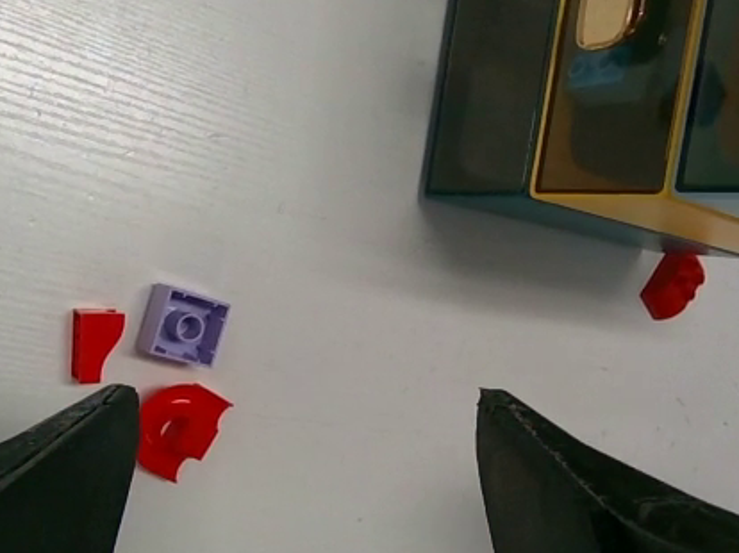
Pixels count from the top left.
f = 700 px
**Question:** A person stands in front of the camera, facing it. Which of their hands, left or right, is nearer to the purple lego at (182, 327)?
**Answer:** right

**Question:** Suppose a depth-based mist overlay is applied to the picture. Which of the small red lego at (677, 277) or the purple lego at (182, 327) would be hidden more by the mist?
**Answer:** the small red lego

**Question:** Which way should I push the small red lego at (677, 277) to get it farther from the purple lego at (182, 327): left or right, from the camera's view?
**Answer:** right

